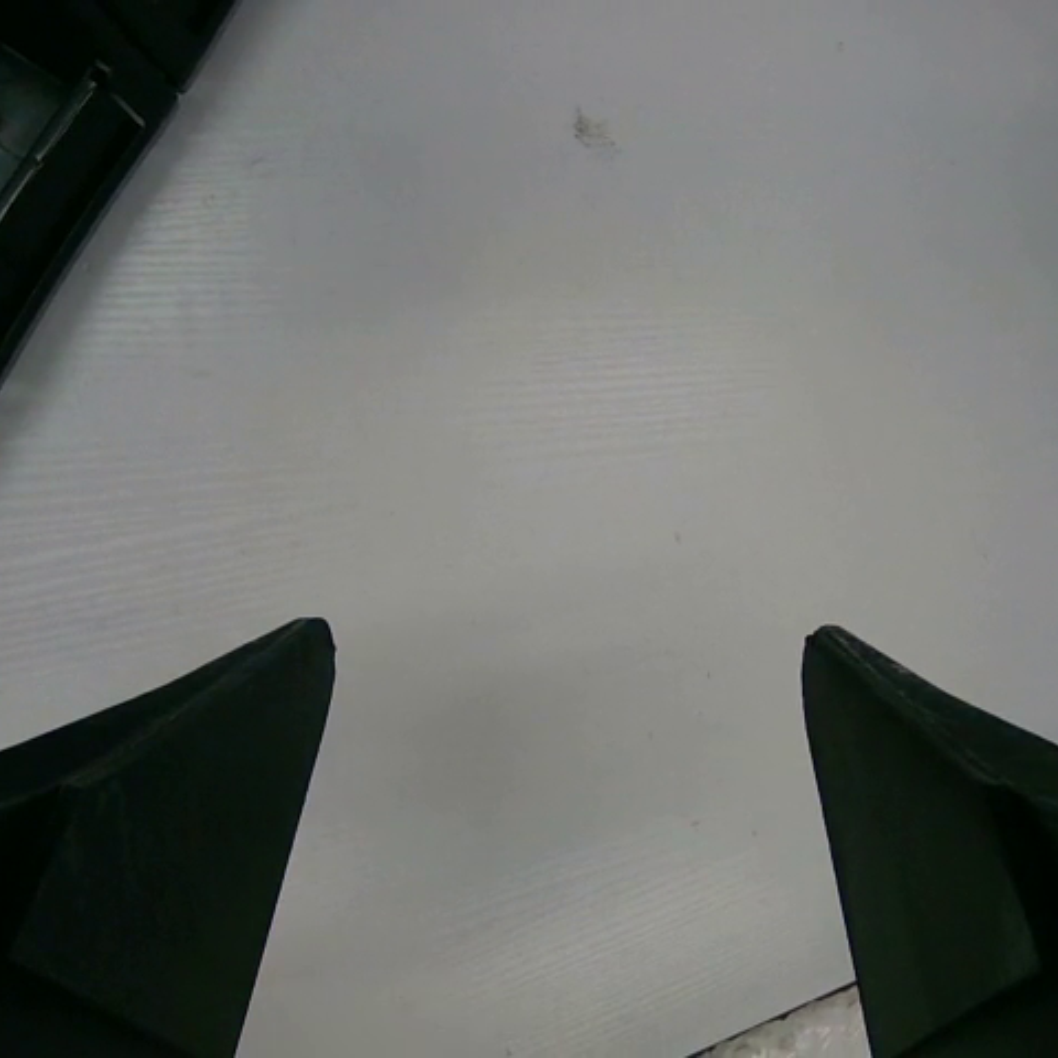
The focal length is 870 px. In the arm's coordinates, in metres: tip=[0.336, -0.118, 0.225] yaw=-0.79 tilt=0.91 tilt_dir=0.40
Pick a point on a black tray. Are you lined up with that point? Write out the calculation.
Black tray: pixel (29, 210)
Going straight down, the gripper lands at: (351, 557)
Gap right in the picture ≈ -0.099 m
Gap up in the picture ≈ 0.108 m
Picture right, in the arm's axes = (cos(yaw), sin(yaw)) = (cos(-0.79), sin(-0.79)) = (0.704, -0.710)
Picture up, in the arm's axes = (-sin(yaw), cos(yaw)) = (0.710, 0.704)
Move = gap right * picture right + gap up * picture up = -0.099 * (0.704, -0.710) + 0.108 * (0.710, 0.704) = (0.007, 0.146) m
Goal = tip + move = (0.336, -0.118) + (0.007, 0.146) = (0.343, 0.028) m
Distance to move = sqrt(0.007^2 + 0.146^2) = 0.146 m
Lined up (within 0.02 m)? 0.146 >= 0.02, so no
